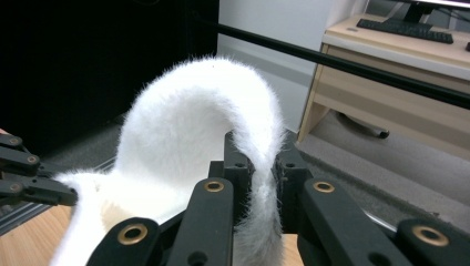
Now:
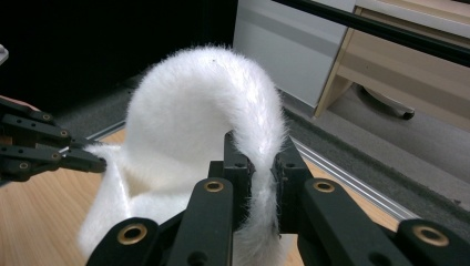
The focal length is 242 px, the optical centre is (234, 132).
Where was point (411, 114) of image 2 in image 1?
[387, 133]
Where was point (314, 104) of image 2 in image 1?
[296, 130]
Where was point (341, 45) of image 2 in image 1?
[315, 76]
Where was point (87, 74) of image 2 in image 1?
[78, 115]
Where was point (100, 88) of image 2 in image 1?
[91, 126]
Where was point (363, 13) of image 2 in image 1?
[329, 49]
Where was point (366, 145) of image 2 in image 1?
[348, 166]
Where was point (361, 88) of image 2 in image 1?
[339, 112]
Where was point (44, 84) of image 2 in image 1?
[37, 127]
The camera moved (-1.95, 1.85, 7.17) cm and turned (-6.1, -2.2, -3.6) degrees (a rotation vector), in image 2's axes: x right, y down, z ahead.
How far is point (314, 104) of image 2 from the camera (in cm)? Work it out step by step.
Same point in image 1: (296, 130)
Lens distortion: small
Without the rotation = (296, 130) rotated by (6.1, 2.2, 3.6) degrees = (307, 108)
Disparity in x = 307 − 314 = -7 px, too small to triangulate
Depth by eye ≈ 148.6 cm
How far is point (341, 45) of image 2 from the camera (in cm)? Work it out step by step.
Same point in image 1: (315, 76)
Lens distortion: small
Without the rotation = (315, 76) rotated by (6.1, 2.2, 3.6) degrees = (332, 53)
Disparity in x = 332 − 341 = -9 px, too small to triangulate
Depth by eye ≈ 122.6 cm
